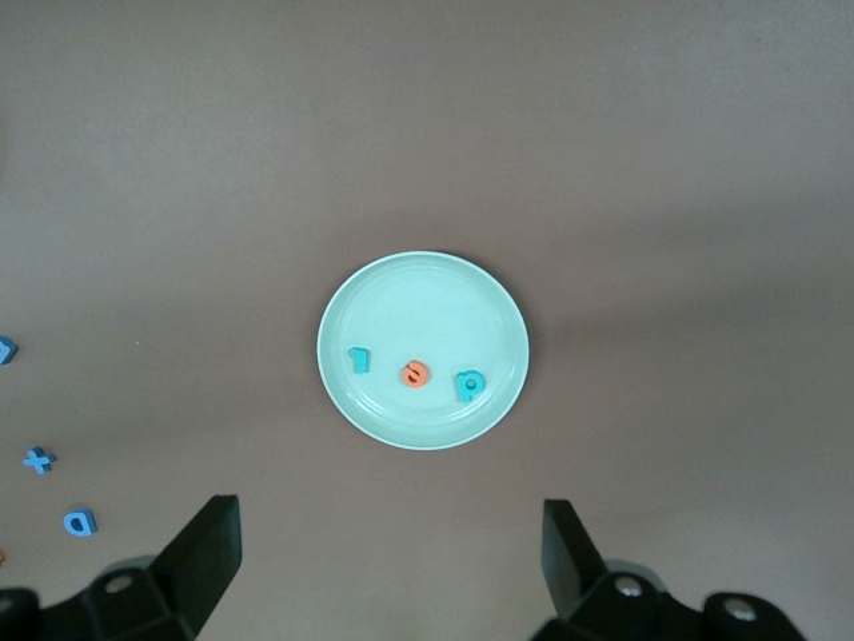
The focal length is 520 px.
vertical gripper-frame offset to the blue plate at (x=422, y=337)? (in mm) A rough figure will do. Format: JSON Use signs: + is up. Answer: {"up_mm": 6}
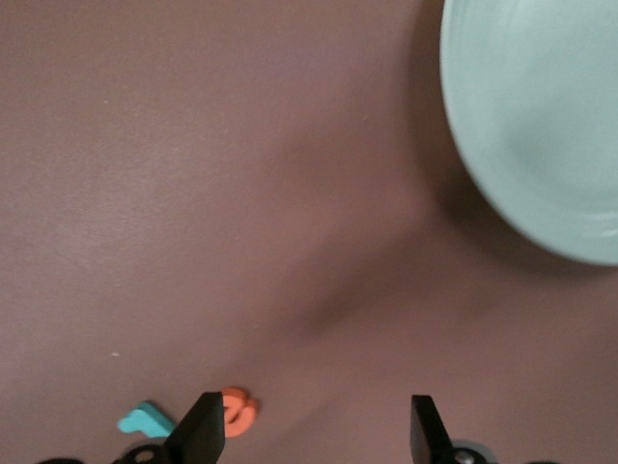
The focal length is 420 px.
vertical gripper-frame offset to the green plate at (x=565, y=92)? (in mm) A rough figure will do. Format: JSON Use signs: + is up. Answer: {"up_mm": 137}
